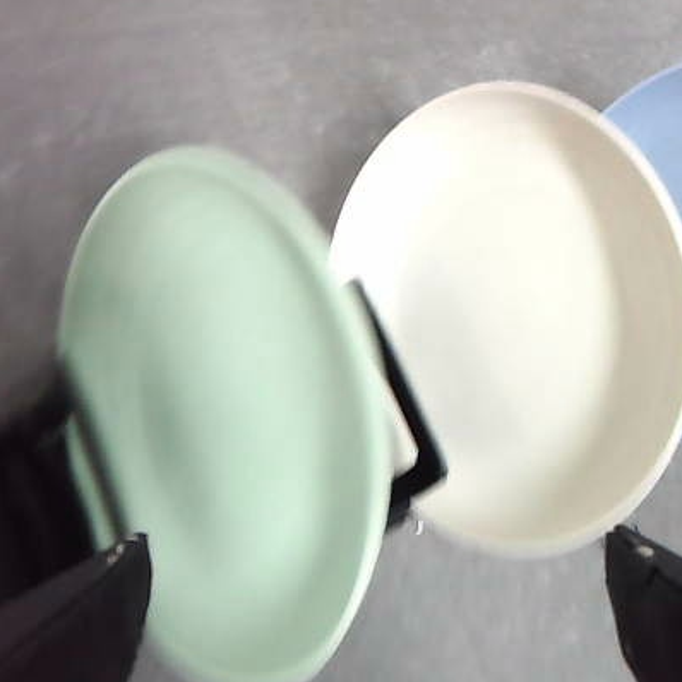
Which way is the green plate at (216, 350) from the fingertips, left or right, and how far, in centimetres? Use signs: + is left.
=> +6.5
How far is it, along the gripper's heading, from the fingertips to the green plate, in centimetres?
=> 18.4
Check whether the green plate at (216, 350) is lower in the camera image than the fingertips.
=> no
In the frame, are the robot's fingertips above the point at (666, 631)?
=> yes
